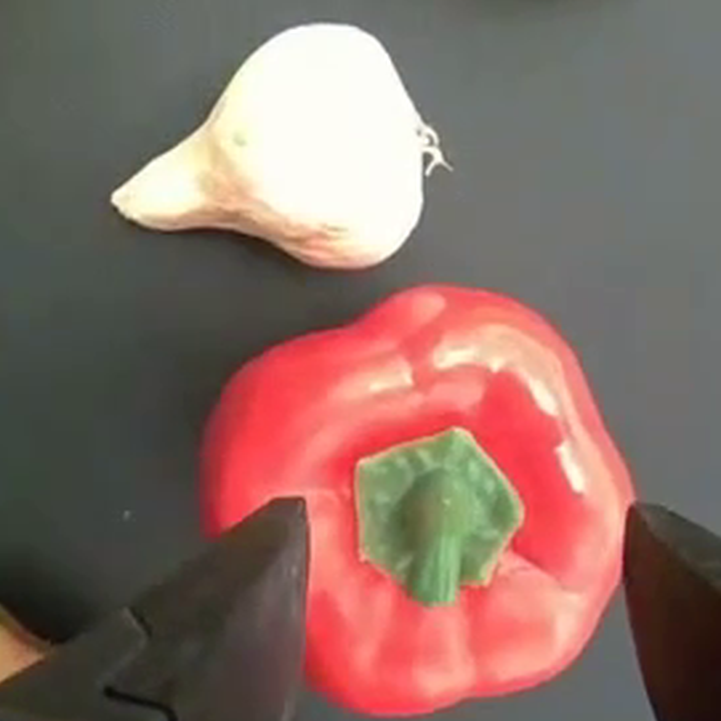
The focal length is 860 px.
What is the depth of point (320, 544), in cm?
14.1
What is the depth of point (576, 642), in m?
0.146
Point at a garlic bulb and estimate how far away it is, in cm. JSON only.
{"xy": [293, 150], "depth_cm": 16.3}
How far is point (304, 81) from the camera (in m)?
0.166
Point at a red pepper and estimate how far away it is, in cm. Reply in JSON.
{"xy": [419, 530], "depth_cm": 13.9}
